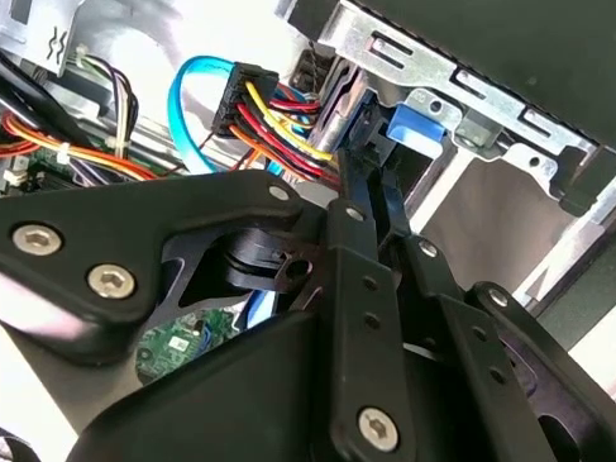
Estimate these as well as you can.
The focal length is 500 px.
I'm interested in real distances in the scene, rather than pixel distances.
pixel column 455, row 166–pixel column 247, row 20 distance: 0.176 metres
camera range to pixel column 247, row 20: 0.278 metres
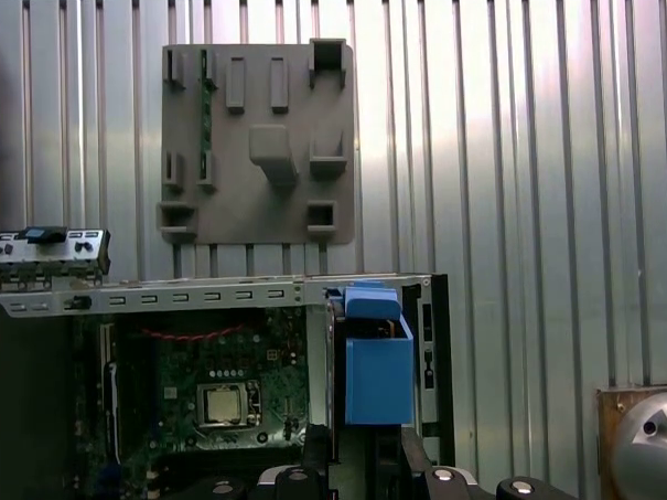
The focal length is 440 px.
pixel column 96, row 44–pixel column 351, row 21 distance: 0.283 metres
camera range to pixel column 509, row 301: 0.479 metres
